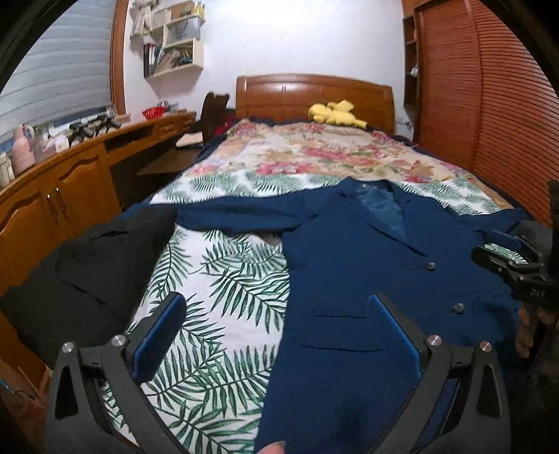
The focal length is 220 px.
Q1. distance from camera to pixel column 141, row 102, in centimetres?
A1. 140 cm or so.

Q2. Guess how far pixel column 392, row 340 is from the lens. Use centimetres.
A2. Roughly 8 cm.

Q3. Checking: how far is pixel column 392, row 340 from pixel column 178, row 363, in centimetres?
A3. Somewhere around 20 cm.

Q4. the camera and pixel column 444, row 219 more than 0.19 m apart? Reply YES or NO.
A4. YES

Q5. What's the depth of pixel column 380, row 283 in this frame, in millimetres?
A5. 263 mm.

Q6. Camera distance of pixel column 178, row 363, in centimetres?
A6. I'd say 17 cm.

